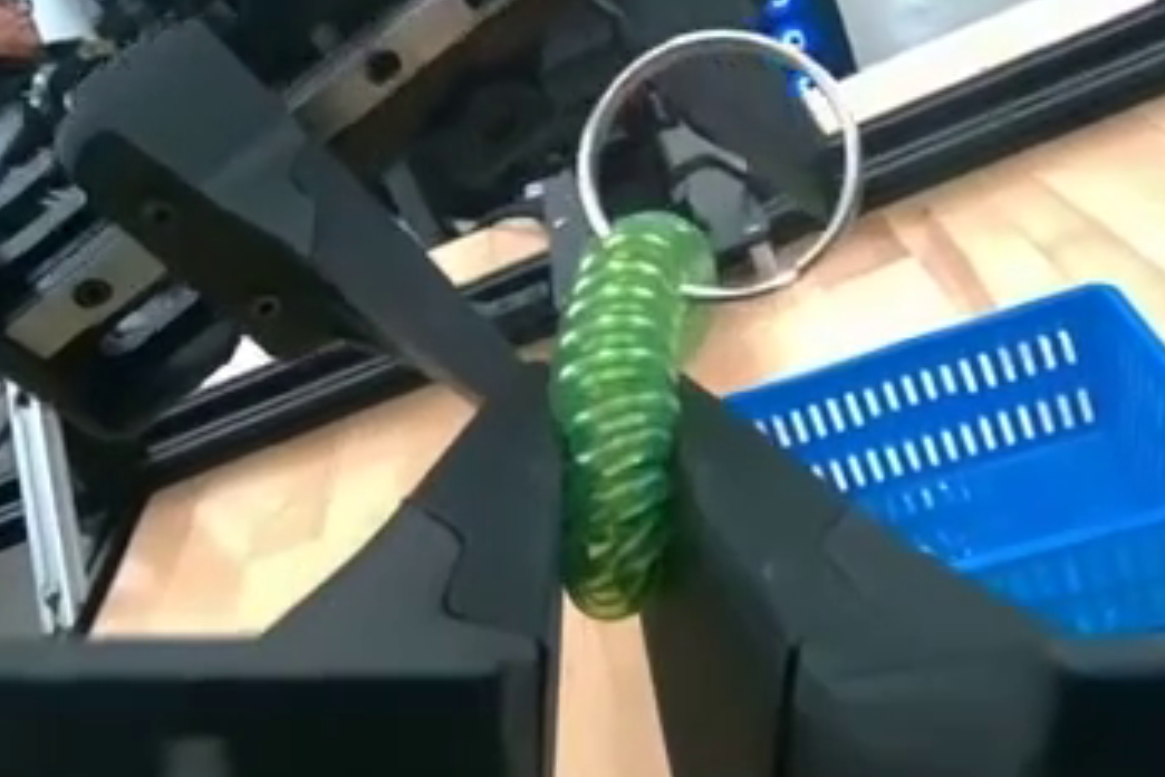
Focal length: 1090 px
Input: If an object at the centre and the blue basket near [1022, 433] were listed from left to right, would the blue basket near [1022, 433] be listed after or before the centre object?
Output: after
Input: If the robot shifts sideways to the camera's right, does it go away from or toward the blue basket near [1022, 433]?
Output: toward
